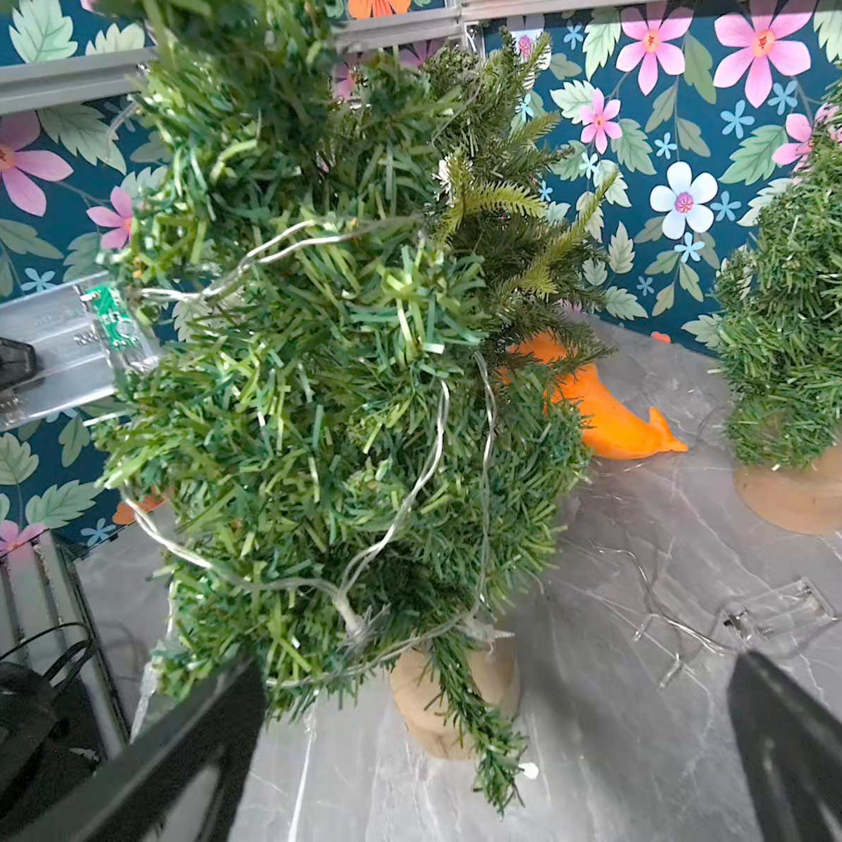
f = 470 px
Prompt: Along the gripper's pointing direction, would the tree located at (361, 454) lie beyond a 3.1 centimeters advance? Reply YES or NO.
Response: YES

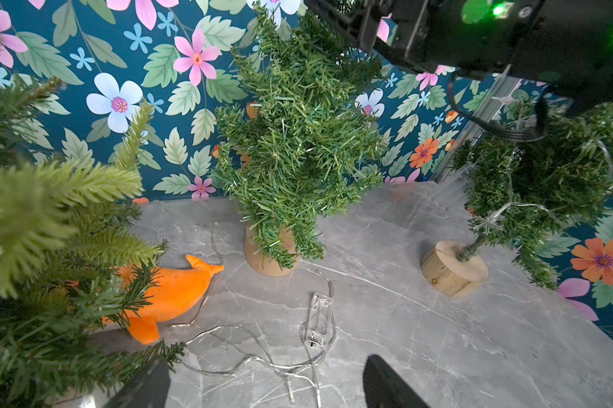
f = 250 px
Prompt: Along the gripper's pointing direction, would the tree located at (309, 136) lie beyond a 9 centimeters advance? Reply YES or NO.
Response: YES

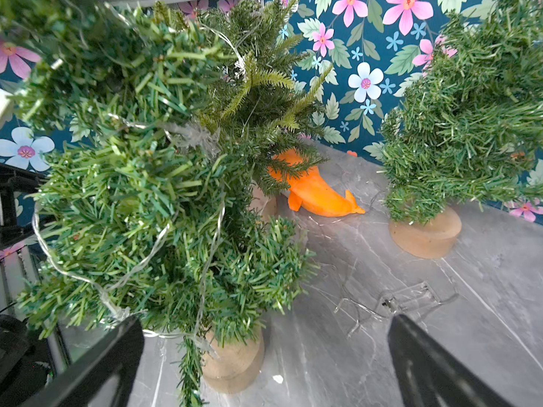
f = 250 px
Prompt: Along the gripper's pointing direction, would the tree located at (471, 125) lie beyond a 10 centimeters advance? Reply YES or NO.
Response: YES

